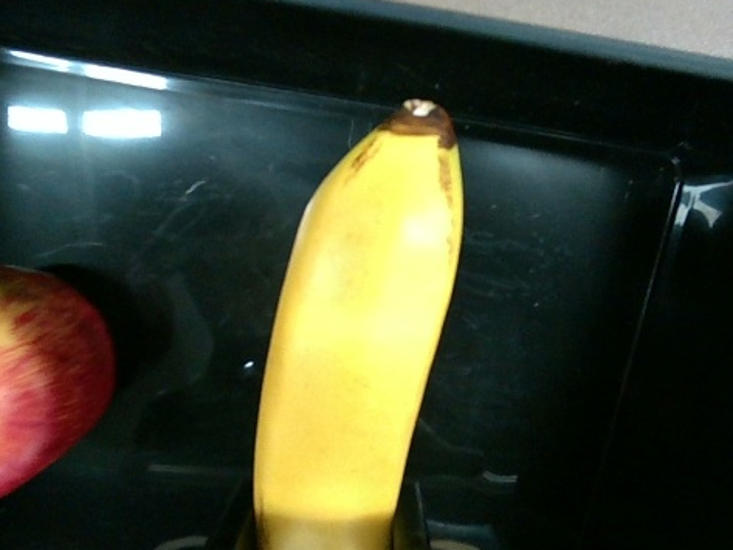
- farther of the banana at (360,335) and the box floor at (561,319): box floor
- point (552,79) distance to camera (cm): 15
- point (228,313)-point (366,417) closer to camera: point (366,417)
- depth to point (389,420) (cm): 13
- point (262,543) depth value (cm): 14
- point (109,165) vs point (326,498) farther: point (109,165)
